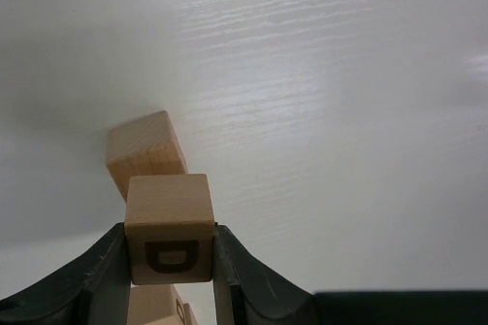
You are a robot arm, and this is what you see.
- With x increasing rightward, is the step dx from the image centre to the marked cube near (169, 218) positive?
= no
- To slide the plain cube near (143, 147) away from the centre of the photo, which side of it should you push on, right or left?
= right
